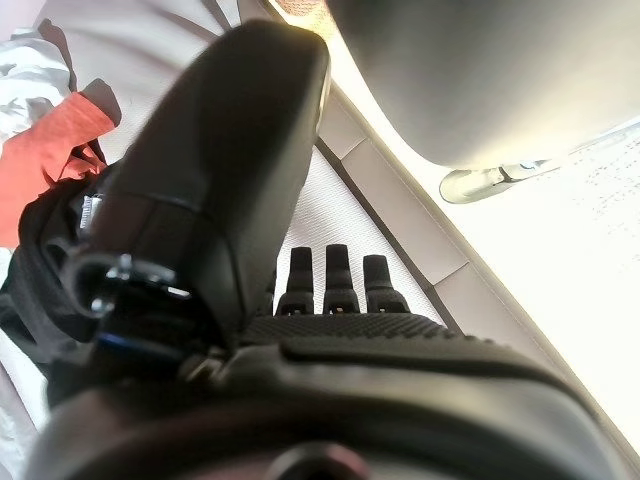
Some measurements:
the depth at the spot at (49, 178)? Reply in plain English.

Relative to the camera, the spot at (49, 178) sits at a depth of 0.344 m.

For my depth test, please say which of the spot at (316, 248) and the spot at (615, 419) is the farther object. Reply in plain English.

Given the spot at (316, 248) and the spot at (615, 419), the farther one from the lens is the spot at (615, 419).

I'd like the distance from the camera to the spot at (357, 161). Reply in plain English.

By my estimate, the spot at (357, 161) is 0.410 m from the camera.

